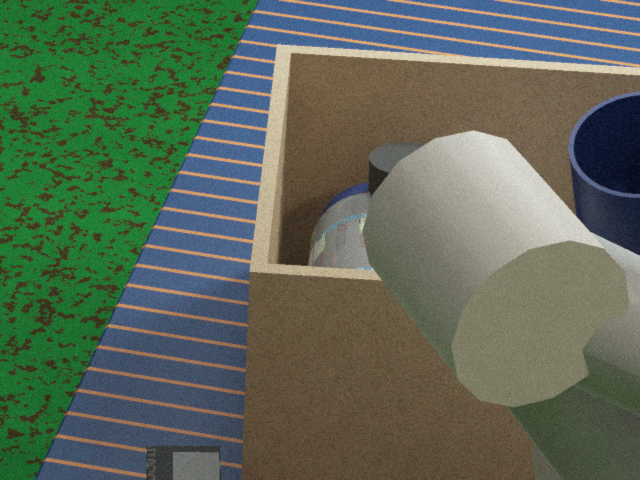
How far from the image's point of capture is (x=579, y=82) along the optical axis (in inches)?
71.01

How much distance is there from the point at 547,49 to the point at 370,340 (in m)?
0.600

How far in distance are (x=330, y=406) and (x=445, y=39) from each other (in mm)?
587

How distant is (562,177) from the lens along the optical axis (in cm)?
184.5

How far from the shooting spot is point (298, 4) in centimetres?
220.2

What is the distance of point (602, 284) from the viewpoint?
4.312ft

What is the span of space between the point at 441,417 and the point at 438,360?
4.2 centimetres

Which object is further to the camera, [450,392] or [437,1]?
[437,1]

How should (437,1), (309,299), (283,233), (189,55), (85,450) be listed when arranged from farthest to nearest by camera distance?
(189,55)
(437,1)
(283,233)
(85,450)
(309,299)

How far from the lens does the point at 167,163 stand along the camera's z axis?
3302 mm

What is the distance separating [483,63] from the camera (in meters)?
1.801

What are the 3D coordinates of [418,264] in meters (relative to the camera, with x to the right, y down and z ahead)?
(0.047, 0.012, 1.323)

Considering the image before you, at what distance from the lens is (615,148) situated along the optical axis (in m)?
1.745

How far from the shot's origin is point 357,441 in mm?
1658

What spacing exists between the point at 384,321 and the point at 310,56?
0.258 m

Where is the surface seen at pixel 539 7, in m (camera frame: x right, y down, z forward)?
(0.174, -0.184, 2.216)

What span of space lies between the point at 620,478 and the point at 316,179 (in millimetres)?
491

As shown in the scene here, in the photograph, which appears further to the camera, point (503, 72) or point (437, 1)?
point (437, 1)

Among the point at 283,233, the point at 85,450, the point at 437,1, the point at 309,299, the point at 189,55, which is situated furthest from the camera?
the point at 189,55

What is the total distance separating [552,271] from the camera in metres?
1.297

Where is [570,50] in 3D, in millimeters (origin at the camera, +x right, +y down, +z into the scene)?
(194, -147, 2162)

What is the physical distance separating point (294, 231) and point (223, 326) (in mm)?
88

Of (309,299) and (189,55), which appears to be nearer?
(309,299)
